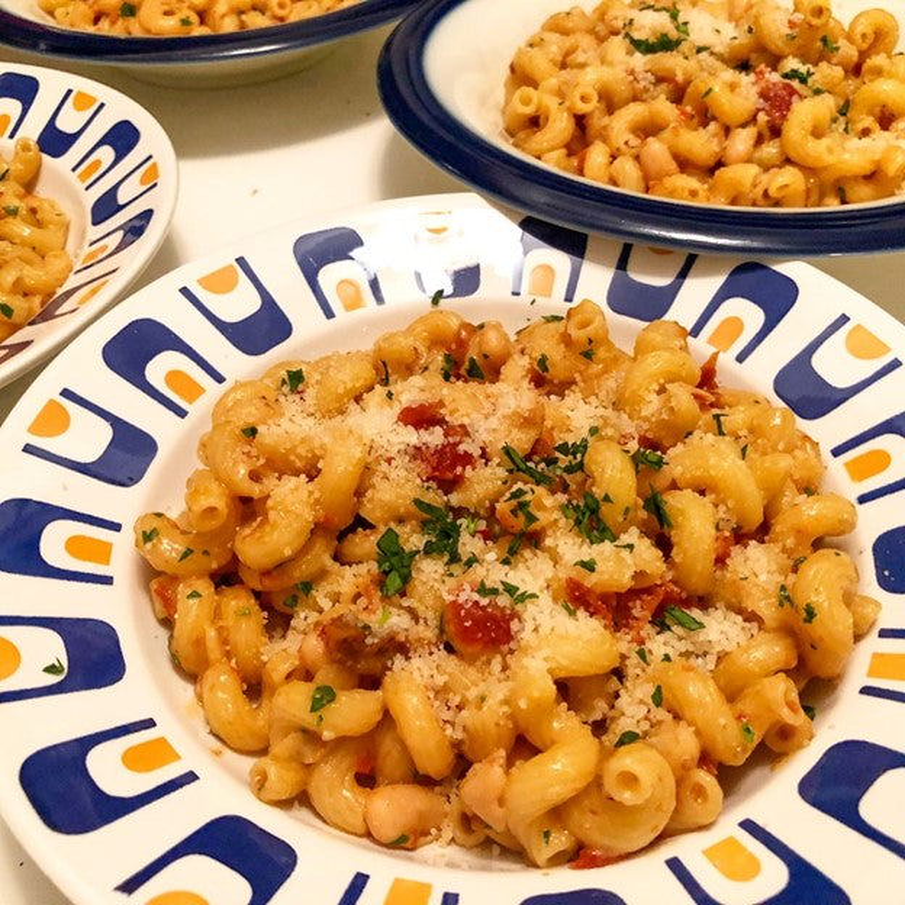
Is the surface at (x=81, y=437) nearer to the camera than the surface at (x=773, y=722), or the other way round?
the surface at (x=773, y=722)
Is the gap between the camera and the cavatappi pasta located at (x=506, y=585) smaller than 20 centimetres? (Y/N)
N
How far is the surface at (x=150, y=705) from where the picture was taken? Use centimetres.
around 33.3 centimetres
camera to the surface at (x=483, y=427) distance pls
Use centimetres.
around 37.3 centimetres
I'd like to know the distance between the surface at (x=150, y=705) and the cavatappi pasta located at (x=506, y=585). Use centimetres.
around 8.3 centimetres
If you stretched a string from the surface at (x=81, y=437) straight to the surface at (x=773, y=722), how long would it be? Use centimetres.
around 18.0 centimetres
